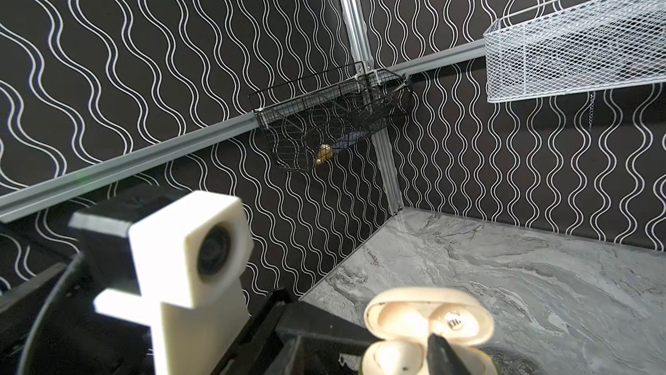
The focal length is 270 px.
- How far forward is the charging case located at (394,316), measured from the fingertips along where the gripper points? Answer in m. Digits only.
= 0.021
